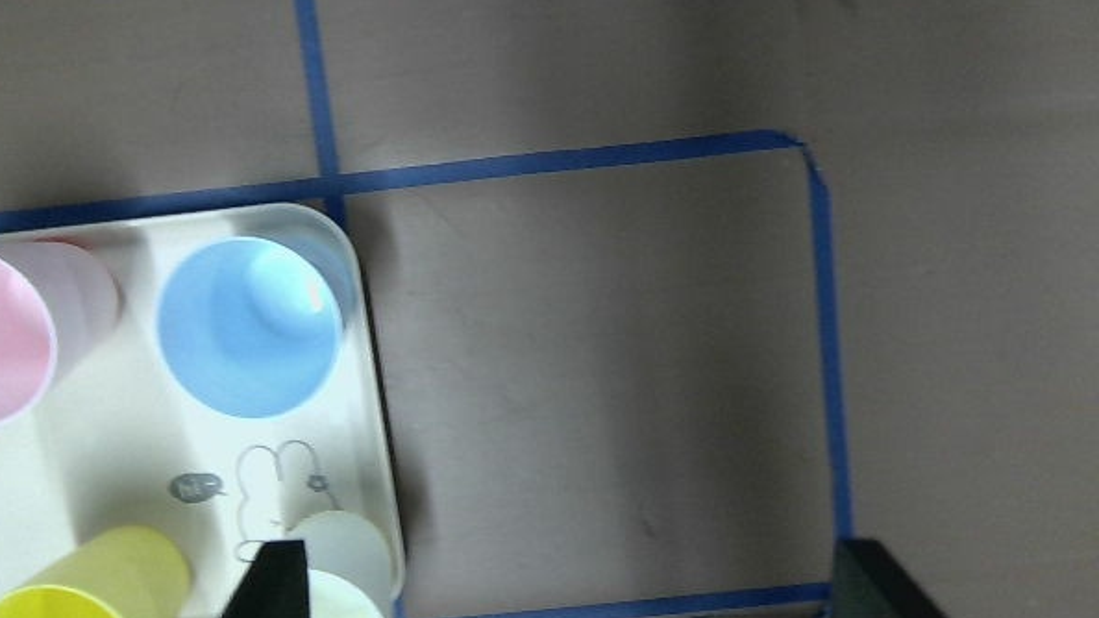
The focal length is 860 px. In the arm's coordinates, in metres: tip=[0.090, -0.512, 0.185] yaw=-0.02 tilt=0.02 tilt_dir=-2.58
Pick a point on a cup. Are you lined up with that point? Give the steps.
Cup: pixel (8, 309)
Going straight down, the gripper lands at: (547, 325)
Offset right in the picture ≈ -0.233 m
Offset up in the picture ≈ 0.008 m
Picture right, in the arm's axes = (cos(yaw), sin(yaw)) = (cos(-0.02), sin(-0.02)) = (1.000, -0.020)
Picture up, in the arm's axes = (-sin(yaw), cos(yaw)) = (0.020, 1.000)
Move = offset right × picture right + offset up × picture up = -0.233 × (1.000, -0.020) + 0.008 × (0.020, 1.000) = (-0.233, 0.013) m
New position = tip + move = (0.090, -0.512) + (-0.233, 0.013) = (-0.143, -0.499) m
Distance to move = √((-0.233)² + 0.013²) = 0.233 m
Lined up (within 0.02 m)? 0.233 ≥ 0.02, so no
